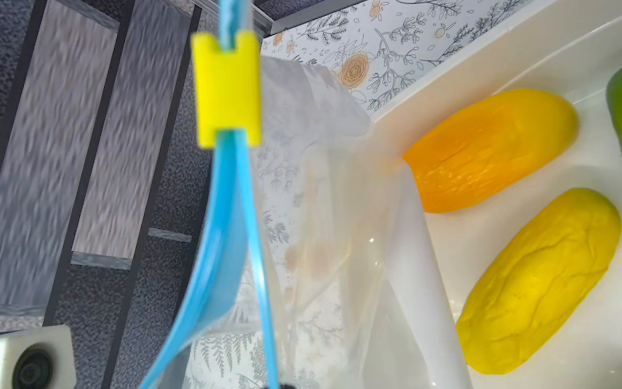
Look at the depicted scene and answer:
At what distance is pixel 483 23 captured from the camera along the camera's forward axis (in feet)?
1.101

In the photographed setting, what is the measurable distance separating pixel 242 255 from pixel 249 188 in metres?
0.015

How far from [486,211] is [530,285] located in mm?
84

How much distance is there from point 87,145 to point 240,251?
0.464m

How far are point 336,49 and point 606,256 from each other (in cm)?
33.3

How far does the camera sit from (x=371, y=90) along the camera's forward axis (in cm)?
40.3

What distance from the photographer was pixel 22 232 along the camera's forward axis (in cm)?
38.9

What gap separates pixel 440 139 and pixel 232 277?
23.8 centimetres

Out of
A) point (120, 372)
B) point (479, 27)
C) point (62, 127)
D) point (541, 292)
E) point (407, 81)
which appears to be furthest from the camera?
point (120, 372)

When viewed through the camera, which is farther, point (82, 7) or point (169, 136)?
point (169, 136)

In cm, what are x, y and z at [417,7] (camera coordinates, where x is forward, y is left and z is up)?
(38.6, -10.6, 17.8)

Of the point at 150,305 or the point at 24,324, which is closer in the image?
the point at 24,324

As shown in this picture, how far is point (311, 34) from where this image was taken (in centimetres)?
49.0

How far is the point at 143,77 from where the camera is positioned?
1.583 ft

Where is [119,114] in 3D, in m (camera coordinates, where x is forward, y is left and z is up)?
(0.462, 0.260, 0.101)

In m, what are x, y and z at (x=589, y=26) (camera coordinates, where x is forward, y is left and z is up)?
(0.245, -0.170, 0.097)

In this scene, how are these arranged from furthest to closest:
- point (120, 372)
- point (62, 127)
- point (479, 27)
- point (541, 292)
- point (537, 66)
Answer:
1. point (120, 372)
2. point (62, 127)
3. point (479, 27)
4. point (537, 66)
5. point (541, 292)

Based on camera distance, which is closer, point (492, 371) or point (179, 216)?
point (492, 371)

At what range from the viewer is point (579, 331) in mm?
243

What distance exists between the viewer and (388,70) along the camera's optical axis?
391 mm

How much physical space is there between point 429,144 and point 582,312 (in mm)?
137

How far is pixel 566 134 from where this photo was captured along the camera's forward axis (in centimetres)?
24.6

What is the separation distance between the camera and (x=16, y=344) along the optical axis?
0.123 m
